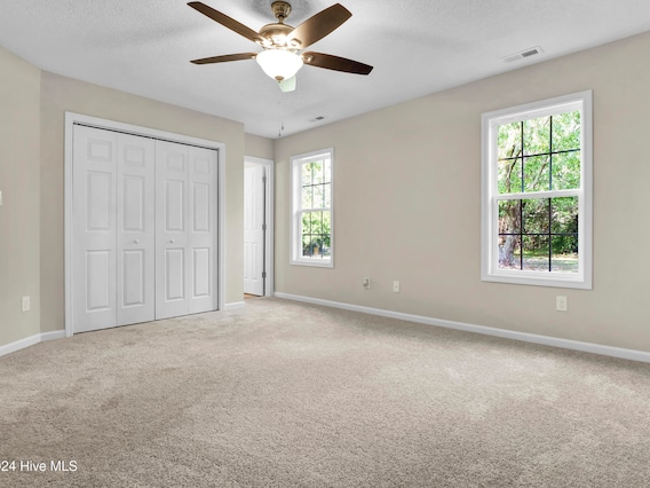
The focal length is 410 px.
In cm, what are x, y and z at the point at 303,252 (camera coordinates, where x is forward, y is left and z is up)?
(615, 31, -13)

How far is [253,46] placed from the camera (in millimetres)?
3329

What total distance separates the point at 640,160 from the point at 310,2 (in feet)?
8.91

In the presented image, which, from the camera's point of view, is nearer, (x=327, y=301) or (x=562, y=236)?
(x=562, y=236)

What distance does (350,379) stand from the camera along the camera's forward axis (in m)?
2.74

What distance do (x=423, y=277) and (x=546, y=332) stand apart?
4.43ft

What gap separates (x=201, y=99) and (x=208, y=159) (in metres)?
0.83

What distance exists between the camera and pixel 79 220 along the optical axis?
4121 mm

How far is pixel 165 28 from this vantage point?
3040 millimetres

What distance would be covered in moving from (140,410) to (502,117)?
3.80 metres

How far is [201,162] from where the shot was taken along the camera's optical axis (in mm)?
5132

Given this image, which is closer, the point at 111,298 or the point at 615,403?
the point at 615,403

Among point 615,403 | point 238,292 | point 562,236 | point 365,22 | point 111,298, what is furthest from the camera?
point 238,292

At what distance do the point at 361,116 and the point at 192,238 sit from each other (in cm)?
260

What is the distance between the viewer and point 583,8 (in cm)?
268

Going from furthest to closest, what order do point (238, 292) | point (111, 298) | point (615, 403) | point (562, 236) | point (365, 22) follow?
point (238, 292) > point (111, 298) > point (562, 236) > point (365, 22) > point (615, 403)

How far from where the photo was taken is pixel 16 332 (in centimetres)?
357

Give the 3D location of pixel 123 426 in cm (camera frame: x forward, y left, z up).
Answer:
(209, 102, -92)

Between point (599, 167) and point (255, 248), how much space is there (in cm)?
482

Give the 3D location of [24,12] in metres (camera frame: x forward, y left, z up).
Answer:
(2.86, 2.05, 1.59)

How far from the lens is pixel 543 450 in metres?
1.80

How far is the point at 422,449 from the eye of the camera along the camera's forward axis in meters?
1.83

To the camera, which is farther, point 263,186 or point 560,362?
point 263,186
